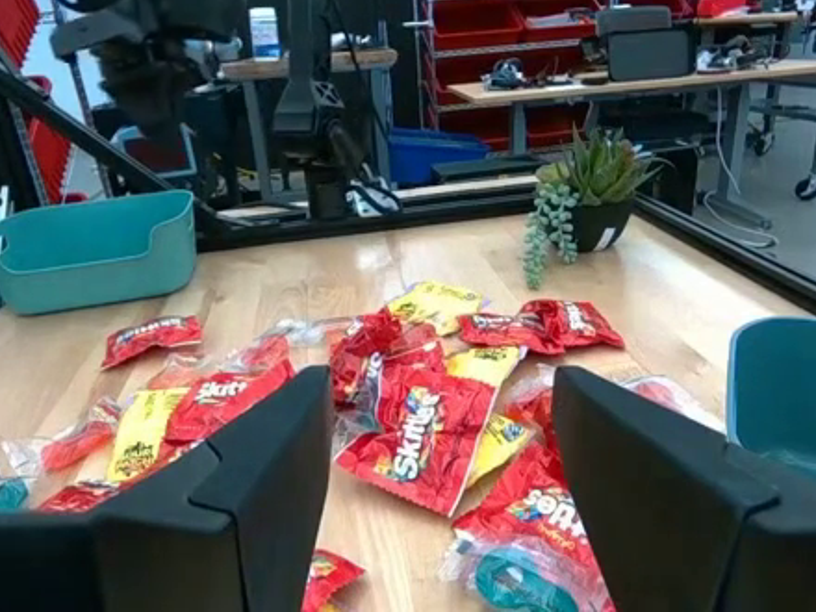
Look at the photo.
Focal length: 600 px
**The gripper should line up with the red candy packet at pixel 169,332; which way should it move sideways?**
left

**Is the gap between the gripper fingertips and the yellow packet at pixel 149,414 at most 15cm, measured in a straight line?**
no

